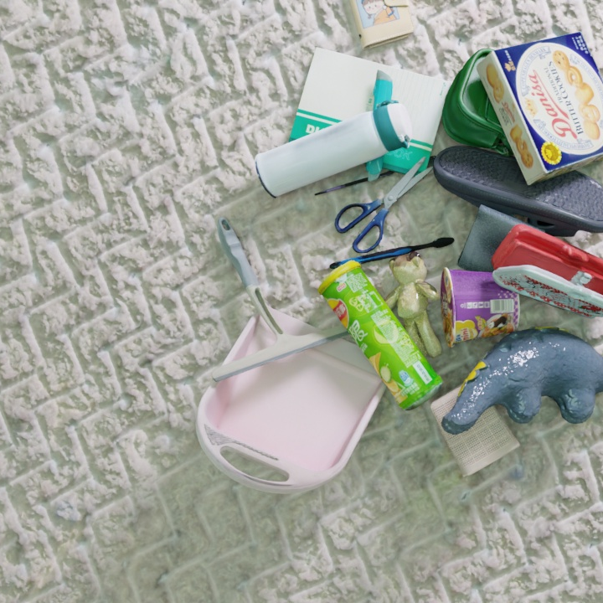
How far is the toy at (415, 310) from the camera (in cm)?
111.1
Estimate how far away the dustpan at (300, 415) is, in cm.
102.6
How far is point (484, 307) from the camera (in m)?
1.037
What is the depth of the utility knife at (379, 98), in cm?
111.4
